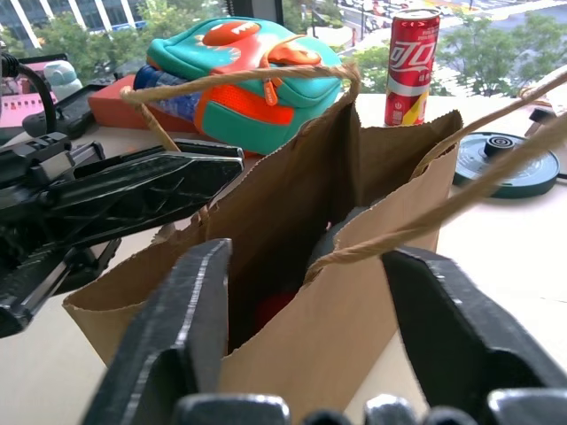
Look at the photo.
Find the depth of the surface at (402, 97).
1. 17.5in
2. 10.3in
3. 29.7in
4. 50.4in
1
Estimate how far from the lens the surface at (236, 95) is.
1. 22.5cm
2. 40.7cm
2
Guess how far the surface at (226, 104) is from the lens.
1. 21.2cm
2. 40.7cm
2
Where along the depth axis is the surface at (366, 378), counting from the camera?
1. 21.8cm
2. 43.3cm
1
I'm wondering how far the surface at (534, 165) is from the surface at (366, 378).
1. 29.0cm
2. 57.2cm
1
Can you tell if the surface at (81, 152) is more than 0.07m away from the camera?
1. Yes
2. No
1
